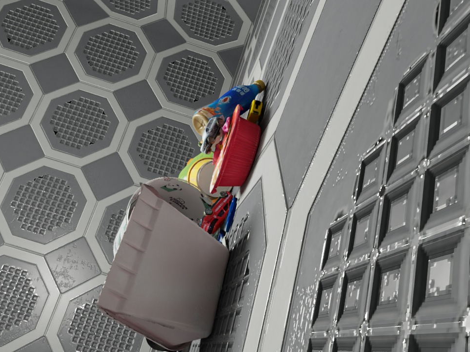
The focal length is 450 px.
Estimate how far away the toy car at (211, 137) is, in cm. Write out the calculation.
Edges: (219, 116), (202, 153)
Actual size ≈ 8.3 cm
Apparent size = √((219 − 202)² + (153 − 116)²) = 41 px
Depth = focal length × actual size / apparent size = 450 × 8.3 / 41 = 91.1 cm
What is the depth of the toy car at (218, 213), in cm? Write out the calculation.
Edges: (232, 195), (204, 230)
Actual size ≈ 10.1 cm
Apparent size = √((232 − 204)² + (230 − 195)²) = 45 px
Depth = focal length × actual size / apparent size = 450 × 10.1 / 45 = 101.0 cm
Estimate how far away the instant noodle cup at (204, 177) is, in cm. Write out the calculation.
Edges: (192, 159), (218, 197)
Actual size ≈ 12.1 cm
Apparent size = √((218 − 192)² + (197 − 159)²) = 46 px
Depth = focal length × actual size / apparent size = 450 × 12.1 / 46 = 118.4 cm
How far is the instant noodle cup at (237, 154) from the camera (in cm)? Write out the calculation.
Edges: (240, 106), (210, 192)
Actual size ≈ 19.4 cm
Apparent size = √((240 − 210)² + (192 − 106)²) = 91 px
Depth = focal length × actual size / apparent size = 450 × 19.4 / 91 = 95.9 cm
